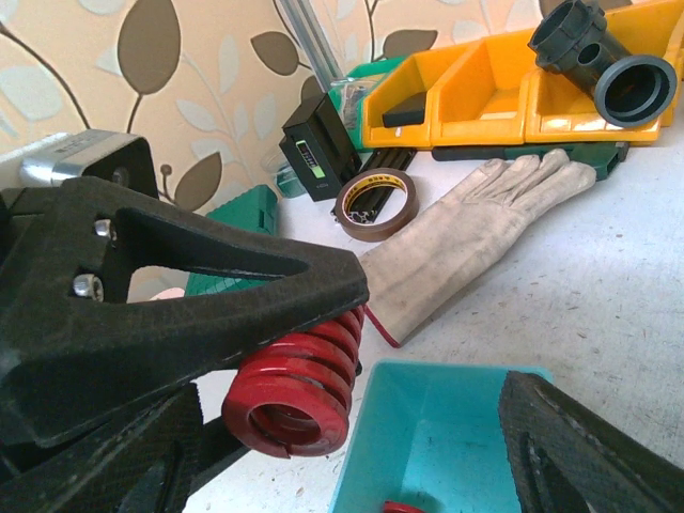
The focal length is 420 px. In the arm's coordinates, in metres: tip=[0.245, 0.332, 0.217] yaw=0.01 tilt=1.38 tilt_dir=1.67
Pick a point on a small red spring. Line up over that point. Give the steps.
Small red spring: at (291, 424)
Where the gripper would land: (342, 398)
Offset right in the picture ≈ -0.017 m
Offset up in the picture ≈ 0.000 m
Picture right, in the arm's axes = (cos(yaw), sin(yaw)) = (cos(0.01), sin(0.01)) = (1.000, 0.010)
Picture up, in the arm's axes = (-sin(yaw), cos(yaw)) = (-0.010, 1.000)
Move = offset right * picture right + offset up * picture up = -0.017 * (1.000, 0.010) + 0.000 * (-0.010, 1.000) = (-0.017, 0.000) m
Goal = tip + move = (0.245, 0.332) + (-0.017, 0.000) = (0.228, 0.332) m
Distance to move = sqrt((-0.017)^2 + 0.000^2) = 0.017 m
Already lined up (within 0.02 m)? 0.017 < 0.02, so yes
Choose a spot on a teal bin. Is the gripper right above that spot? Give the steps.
Teal bin: at (425, 448)
Where the gripper would land: (342, 398)
Offset right in the picture ≈ -0.033 m (as if seen from straight overhead; perspective puts the point's pixel right of the landing spot)
Offset up in the picture ≈ 0.087 m (as if seen from straight overhead; perspective puts the point's pixel below the landing spot)
Picture right, in the arm's axes = (cos(yaw), sin(yaw)) = (cos(0.01), sin(0.01)) = (1.000, 0.010)
Picture up, in the arm's axes = (-sin(yaw), cos(yaw)) = (-0.010, 1.000)
Move = offset right * picture right + offset up * picture up = -0.033 * (1.000, 0.010) + 0.087 * (-0.010, 1.000) = (-0.034, 0.087) m
Goal = tip + move = (0.245, 0.332) + (-0.034, 0.087) = (0.211, 0.419) m
Distance to move = sqrt((-0.034)^2 + 0.087^2) = 0.093 m
Lined up (within 0.02 m)? 0.093 >= 0.02, so no
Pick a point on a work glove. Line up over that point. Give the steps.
Work glove: at (462, 235)
Where the gripper would land: (342, 398)
Offset right in the picture ≈ 0.039 m
Offset up in the picture ≈ 0.262 m
Picture right, in the arm's axes = (cos(yaw), sin(yaw)) = (cos(0.01), sin(0.01)) = (1.000, 0.010)
Picture up, in the arm's axes = (-sin(yaw), cos(yaw)) = (-0.010, 1.000)
Move = offset right * picture right + offset up * picture up = 0.039 * (1.000, 0.010) + 0.262 * (-0.010, 1.000) = (0.036, 0.262) m
Goal = tip + move = (0.245, 0.332) + (0.036, 0.262) = (0.281, 0.594) m
Distance to move = sqrt(0.036^2 + 0.262^2) = 0.264 m
Already lined up (within 0.02 m)? 0.264 >= 0.02, so no
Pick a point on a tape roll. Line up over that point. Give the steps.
Tape roll: at (374, 179)
Where the gripper would land: (342, 398)
Offset right in the picture ≈ -0.036 m (as if seen from straight overhead; perspective puts the point's pixel right of the landing spot)
Offset up in the picture ≈ 0.406 m
Picture right, in the arm's axes = (cos(yaw), sin(yaw)) = (cos(0.01), sin(0.01)) = (1.000, 0.010)
Picture up, in the arm's axes = (-sin(yaw), cos(yaw)) = (-0.010, 1.000)
Move = offset right * picture right + offset up * picture up = -0.036 * (1.000, 0.010) + 0.406 * (-0.010, 1.000) = (-0.040, 0.406) m
Goal = tip + move = (0.245, 0.332) + (-0.040, 0.406) = (0.205, 0.738) m
Distance to move = sqrt((-0.040)^2 + 0.406^2) = 0.408 m
Already lined up (within 0.02 m)? 0.408 >= 0.02, so no
